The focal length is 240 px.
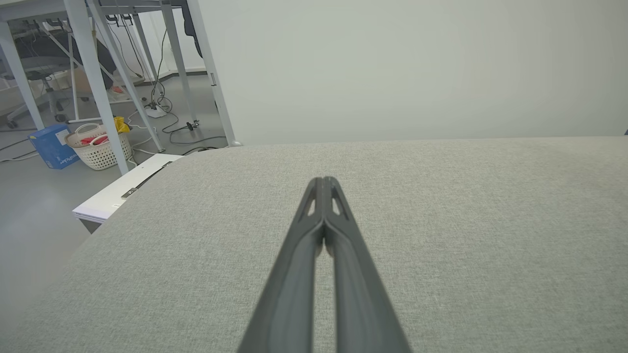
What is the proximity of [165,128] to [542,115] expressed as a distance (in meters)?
1.92

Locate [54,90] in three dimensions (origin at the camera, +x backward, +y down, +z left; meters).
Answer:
(-1.986, -0.691, 2.297)

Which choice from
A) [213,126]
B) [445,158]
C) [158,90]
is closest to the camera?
[445,158]

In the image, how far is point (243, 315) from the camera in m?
0.21

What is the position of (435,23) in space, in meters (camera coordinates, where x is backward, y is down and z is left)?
(-0.530, -0.329, -0.274)

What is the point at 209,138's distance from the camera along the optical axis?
1.45 m

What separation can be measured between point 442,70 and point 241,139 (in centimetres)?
60.6

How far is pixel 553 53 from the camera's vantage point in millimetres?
531

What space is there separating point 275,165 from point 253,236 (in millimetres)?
155

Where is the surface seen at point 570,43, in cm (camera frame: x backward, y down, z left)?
(-51.4, -28.8, -59.0)

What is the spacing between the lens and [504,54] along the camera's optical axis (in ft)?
1.79

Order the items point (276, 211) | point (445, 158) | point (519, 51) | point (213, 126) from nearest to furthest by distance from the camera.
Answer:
point (276, 211) < point (445, 158) < point (519, 51) < point (213, 126)

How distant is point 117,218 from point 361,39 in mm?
602

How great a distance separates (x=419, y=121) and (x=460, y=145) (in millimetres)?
253

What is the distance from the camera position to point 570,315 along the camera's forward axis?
0.610 ft

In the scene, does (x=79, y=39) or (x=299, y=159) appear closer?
(x=299, y=159)

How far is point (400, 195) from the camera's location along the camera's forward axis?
1.039 ft

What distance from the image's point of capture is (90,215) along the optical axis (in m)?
0.65

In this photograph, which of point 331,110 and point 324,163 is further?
point 331,110

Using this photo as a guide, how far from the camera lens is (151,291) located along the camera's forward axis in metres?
0.24

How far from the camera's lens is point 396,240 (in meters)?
0.26

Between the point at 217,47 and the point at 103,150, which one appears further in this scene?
the point at 103,150

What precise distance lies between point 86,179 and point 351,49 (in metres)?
1.47
